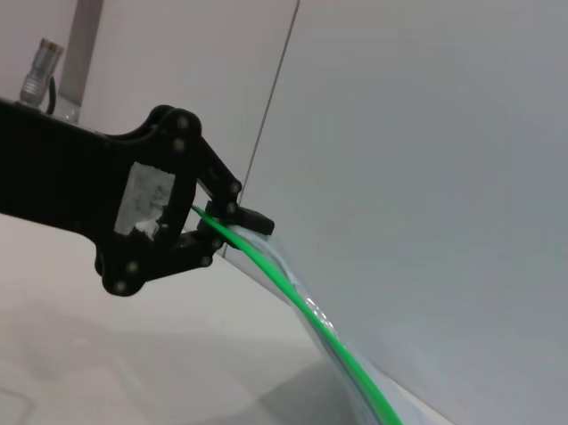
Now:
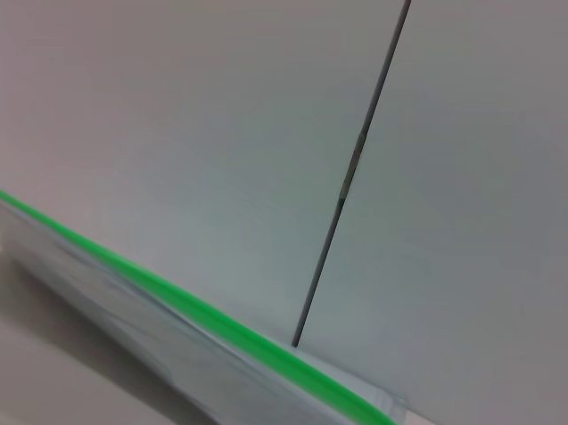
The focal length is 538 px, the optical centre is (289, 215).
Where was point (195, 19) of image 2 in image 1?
[507, 134]
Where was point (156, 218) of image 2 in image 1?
[438, 336]
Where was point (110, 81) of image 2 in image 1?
[399, 189]
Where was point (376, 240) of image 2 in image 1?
out of view
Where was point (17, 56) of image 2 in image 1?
[304, 158]
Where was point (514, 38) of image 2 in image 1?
out of view
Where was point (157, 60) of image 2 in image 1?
[456, 172]
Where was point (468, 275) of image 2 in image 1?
out of view
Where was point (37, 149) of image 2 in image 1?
[313, 246]
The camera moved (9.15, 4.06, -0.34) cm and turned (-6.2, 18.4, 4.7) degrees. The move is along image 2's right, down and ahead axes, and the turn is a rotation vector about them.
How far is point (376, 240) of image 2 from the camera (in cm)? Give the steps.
Same point in image 1: out of view, so can't triangulate
Estimated depth ≈ 37.1 cm
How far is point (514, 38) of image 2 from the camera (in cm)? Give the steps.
Same point in image 1: out of view, so can't triangulate
Estimated depth ≈ 32.4 cm
